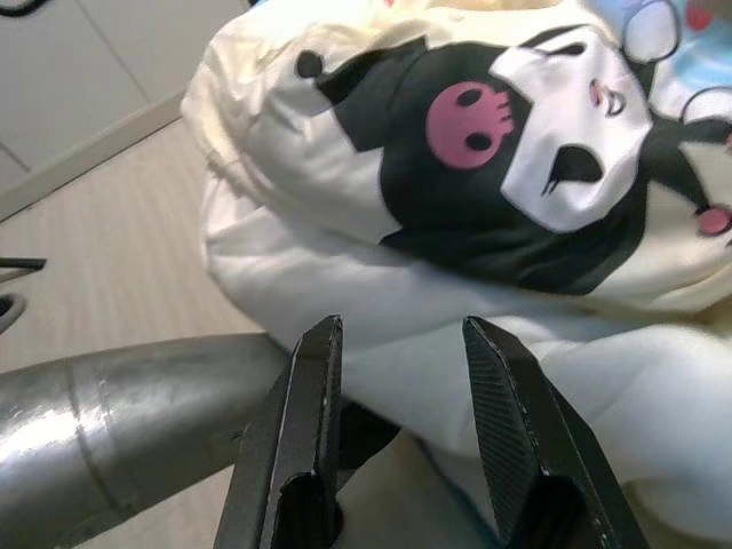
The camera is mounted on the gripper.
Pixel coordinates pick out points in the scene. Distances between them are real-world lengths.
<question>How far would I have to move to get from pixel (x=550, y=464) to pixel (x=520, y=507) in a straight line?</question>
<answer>0.011 m</answer>
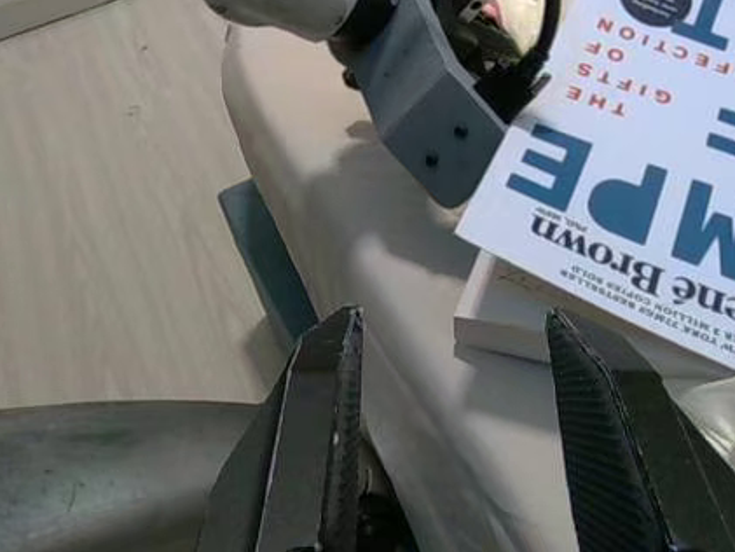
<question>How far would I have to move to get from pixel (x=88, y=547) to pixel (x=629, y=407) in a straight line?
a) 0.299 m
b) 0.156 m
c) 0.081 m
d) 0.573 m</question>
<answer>a</answer>
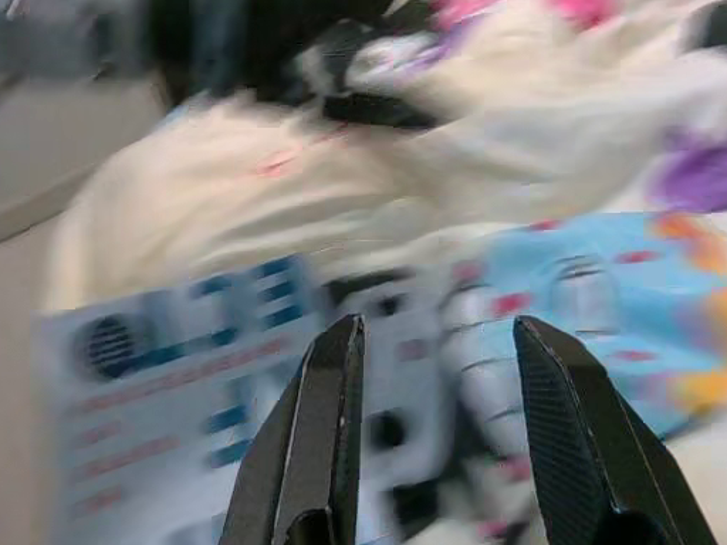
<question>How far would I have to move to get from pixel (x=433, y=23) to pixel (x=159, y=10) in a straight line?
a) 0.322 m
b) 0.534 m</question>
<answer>a</answer>
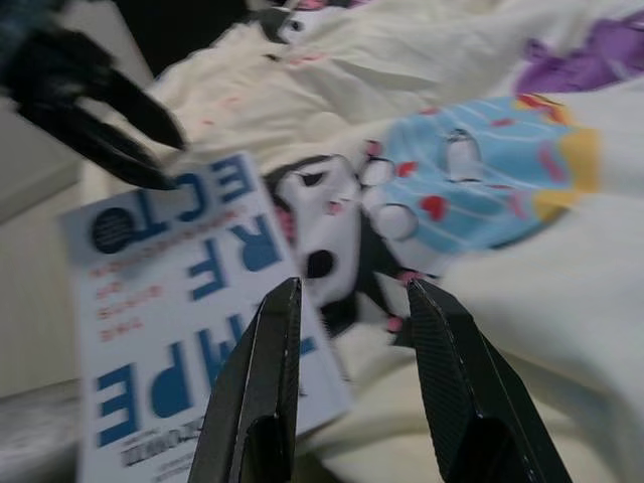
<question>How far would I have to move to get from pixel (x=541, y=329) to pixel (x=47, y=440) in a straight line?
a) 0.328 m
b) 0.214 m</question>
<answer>a</answer>
